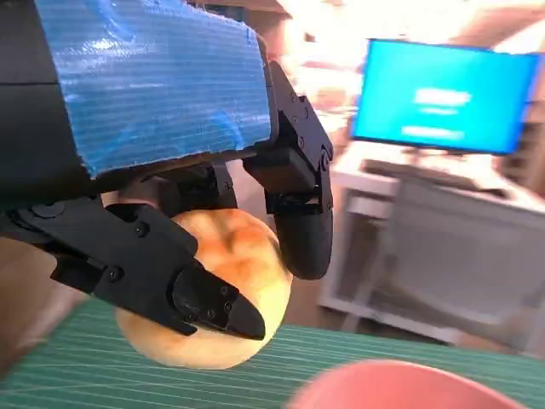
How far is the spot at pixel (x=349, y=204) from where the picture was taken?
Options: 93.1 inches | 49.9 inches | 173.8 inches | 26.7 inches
49.9 inches
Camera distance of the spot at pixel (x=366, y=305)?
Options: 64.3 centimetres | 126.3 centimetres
126.3 centimetres
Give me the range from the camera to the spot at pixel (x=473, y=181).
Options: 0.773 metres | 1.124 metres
1.124 metres
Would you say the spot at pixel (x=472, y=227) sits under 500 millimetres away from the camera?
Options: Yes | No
No
